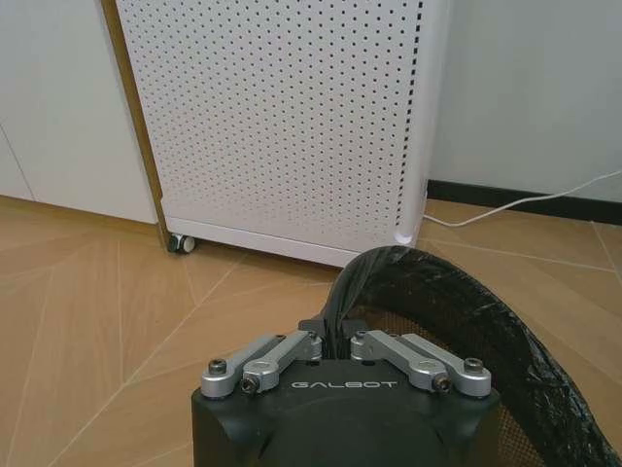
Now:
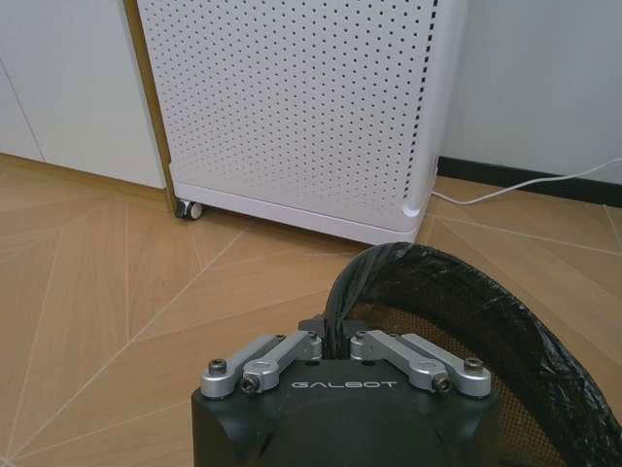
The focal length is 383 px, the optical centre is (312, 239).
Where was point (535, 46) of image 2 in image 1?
[514, 72]
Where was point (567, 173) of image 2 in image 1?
[554, 192]
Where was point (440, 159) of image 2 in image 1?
[430, 182]
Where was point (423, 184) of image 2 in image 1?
[414, 206]
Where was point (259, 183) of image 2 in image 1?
[251, 215]
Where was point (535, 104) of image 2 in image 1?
[518, 127]
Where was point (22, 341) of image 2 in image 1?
[11, 390]
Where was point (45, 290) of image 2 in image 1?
[35, 333]
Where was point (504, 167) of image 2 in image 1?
[492, 188]
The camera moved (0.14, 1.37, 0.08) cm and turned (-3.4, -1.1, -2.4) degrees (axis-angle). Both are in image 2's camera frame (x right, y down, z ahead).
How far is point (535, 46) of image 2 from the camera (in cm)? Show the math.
In image 1: (514, 72)
Lens distortion: small
Corrected for the turn = (514, 72) rotated by (3.4, 1.1, 2.4) degrees = (537, 51)
Parallax in y = 51 − 46 = 5 px, too small to triangulate
Depth by eye ≈ 87.2 cm
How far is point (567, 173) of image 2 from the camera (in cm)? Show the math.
In image 1: (554, 192)
Lens distortion: small
Corrected for the turn = (554, 192) rotated by (3.4, 1.1, 2.4) degrees = (569, 179)
Parallax in y = 179 − 173 = 6 px, too small to triangulate
Depth by eye ≈ 99.1 cm
